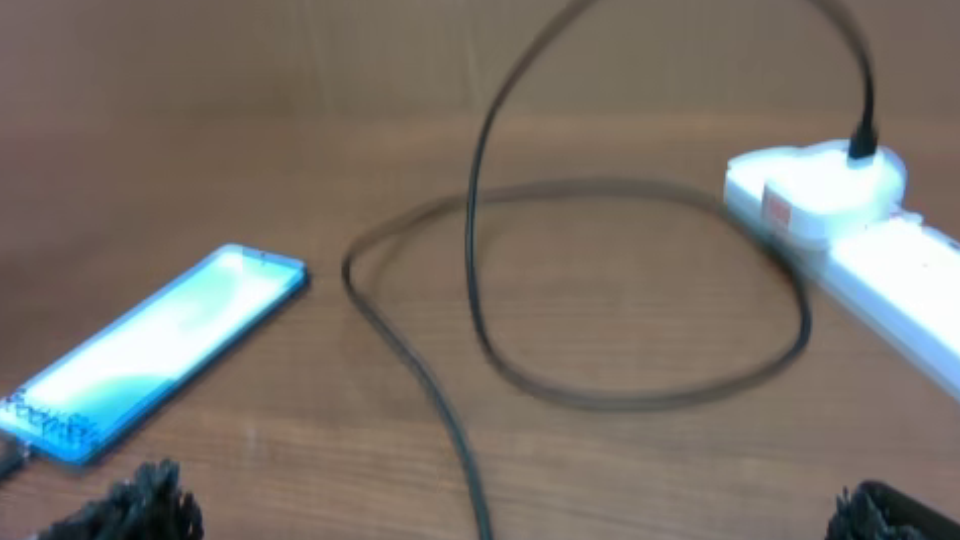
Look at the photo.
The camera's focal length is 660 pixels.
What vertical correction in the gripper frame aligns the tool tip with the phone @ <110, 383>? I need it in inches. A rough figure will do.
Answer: down: 5
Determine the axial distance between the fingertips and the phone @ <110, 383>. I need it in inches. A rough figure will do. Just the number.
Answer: 8
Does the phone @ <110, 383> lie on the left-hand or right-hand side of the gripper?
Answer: left
